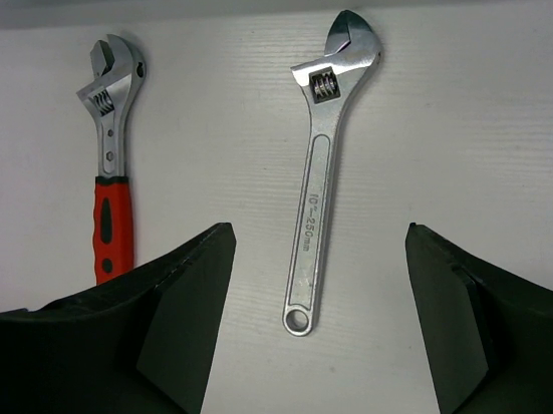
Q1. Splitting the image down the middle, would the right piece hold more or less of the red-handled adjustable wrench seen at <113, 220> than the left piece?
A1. less

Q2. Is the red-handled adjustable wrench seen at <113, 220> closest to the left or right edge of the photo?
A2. left

